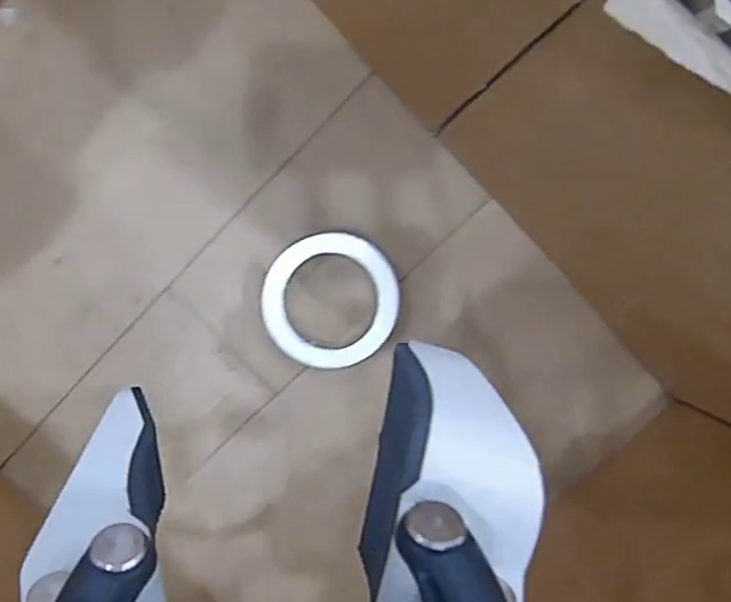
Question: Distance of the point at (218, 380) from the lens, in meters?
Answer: 0.251 m

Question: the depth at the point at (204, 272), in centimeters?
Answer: 24.4 cm

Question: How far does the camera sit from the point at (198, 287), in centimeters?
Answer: 24.5 cm

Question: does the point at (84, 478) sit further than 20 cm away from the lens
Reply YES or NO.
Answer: NO

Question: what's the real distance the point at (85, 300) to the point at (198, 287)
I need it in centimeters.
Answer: 4.7 cm

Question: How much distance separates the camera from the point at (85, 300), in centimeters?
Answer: 24.2 cm

